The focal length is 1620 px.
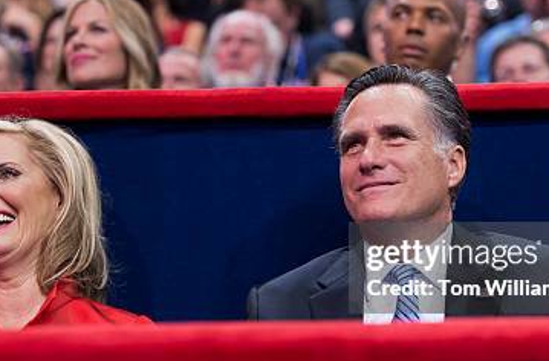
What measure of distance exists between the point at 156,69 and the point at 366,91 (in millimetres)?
1199

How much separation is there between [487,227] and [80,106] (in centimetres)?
77

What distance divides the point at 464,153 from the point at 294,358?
45.5 inches

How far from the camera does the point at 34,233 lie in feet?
9.00

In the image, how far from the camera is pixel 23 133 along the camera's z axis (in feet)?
9.04

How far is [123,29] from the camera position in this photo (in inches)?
149

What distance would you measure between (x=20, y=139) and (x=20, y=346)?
47.9 inches

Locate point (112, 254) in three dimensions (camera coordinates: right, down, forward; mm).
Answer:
(-293, 134, 2918)

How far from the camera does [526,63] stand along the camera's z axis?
4.07 metres

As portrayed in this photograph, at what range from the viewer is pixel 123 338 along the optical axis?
1587mm

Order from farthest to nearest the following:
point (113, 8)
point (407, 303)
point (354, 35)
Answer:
point (354, 35), point (113, 8), point (407, 303)

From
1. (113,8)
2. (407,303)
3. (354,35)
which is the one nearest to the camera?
(407,303)

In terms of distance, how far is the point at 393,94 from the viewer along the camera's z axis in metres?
2.66

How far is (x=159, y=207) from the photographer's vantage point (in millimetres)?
2913

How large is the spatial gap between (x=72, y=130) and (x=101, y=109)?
0.23 ft

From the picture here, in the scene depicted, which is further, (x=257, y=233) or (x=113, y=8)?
(x=113, y=8)

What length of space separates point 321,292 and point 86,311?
0.40 m

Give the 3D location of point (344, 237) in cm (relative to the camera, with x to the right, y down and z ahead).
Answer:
(13, 10, 289)

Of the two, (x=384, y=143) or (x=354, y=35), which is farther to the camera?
(x=354, y=35)

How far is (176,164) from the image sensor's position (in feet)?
9.61

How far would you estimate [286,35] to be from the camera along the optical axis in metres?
5.53

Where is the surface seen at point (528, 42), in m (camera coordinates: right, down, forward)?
(0.65, -0.35, 4.12)
